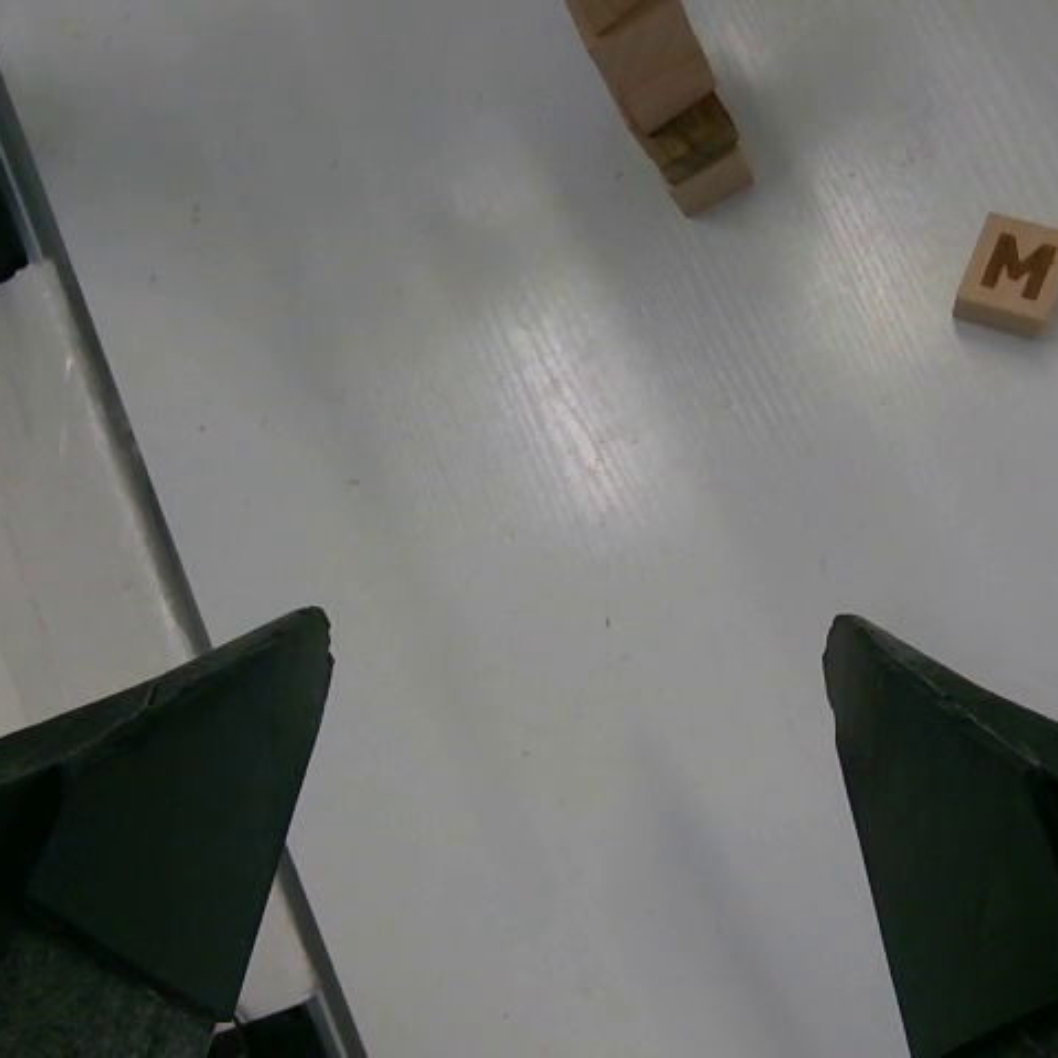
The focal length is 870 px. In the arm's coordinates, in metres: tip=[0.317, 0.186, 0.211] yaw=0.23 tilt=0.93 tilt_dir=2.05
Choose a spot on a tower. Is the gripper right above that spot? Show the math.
Tower: pixel (660, 93)
Where the gripper would land: (762, 579)
Gap right in the picture ≈ -0.022 m
Gap up in the picture ≈ 0.163 m
Picture right, in the arm's axes = (cos(yaw), sin(yaw)) = (cos(0.23), sin(0.23)) = (0.974, 0.228)
Picture up, in the arm's axes = (-sin(yaw), cos(yaw)) = (-0.228, 0.974)
Move = gap right × picture right + gap up × picture up = -0.022 × (0.974, 0.228) + 0.163 × (-0.228, 0.974) = (-0.059, 0.154) m
New position = tip + move = (0.317, 0.186) + (-0.059, 0.154) = (0.258, 0.340) m
Distance to move = √((-0.059)² + 0.154²) = 0.165 m
Lined up (within 0.02 m)? 0.165 ≥ 0.02, so no
